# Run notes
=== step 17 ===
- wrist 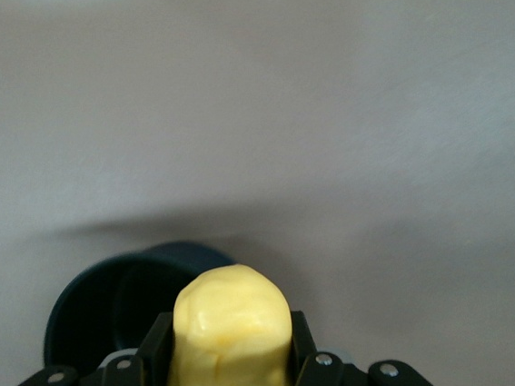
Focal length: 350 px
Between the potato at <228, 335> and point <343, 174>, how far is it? 21.6 centimeters
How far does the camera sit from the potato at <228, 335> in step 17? 12.0 centimeters
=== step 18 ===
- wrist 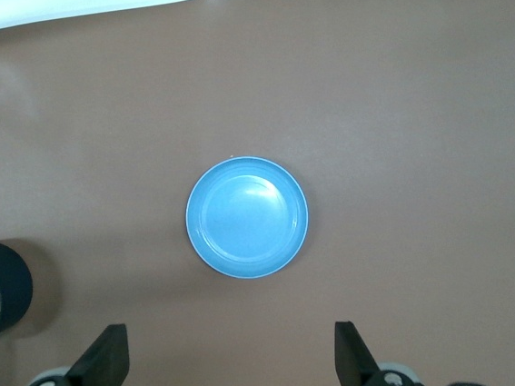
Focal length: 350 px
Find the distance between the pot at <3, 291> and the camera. 52.8 centimeters
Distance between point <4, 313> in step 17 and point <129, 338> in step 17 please 14.6 centimeters
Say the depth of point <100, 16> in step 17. 33.4 centimeters
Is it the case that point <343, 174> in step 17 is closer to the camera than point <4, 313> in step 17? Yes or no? Yes
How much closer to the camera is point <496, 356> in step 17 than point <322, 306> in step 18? 29.8 centimeters
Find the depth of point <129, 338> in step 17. 34.0 centimeters
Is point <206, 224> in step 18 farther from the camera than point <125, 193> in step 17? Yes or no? Yes
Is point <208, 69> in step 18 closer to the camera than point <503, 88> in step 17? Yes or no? No
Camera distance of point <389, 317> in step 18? 58.9 centimeters
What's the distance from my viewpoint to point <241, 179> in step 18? 58.3 centimeters
